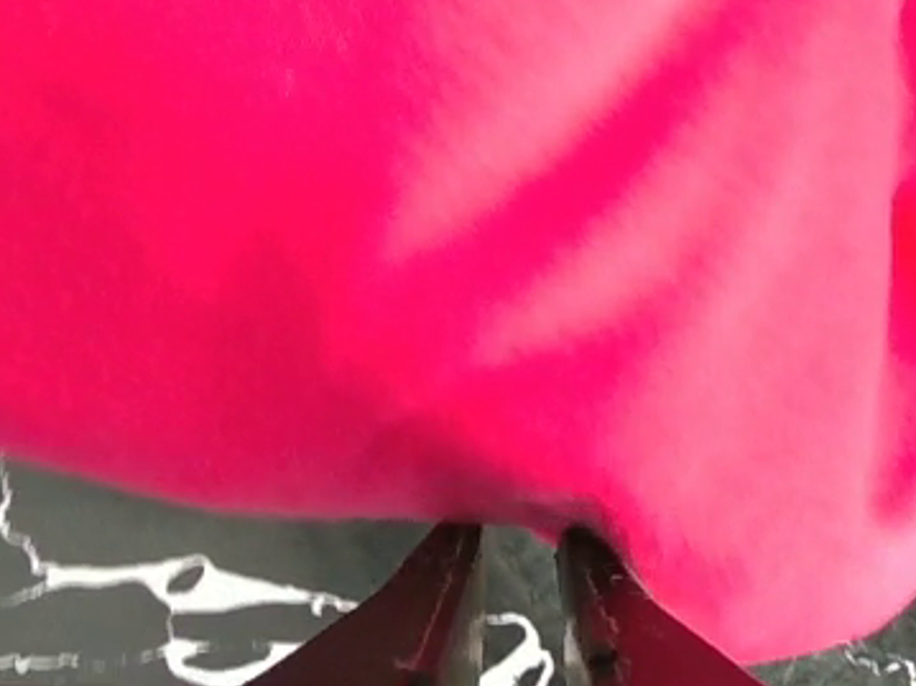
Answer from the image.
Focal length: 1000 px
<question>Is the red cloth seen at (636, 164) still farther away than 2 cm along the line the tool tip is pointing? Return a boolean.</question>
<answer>True</answer>
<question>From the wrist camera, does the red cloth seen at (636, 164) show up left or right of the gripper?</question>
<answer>It's right for the red cloth seen at (636, 164).</answer>
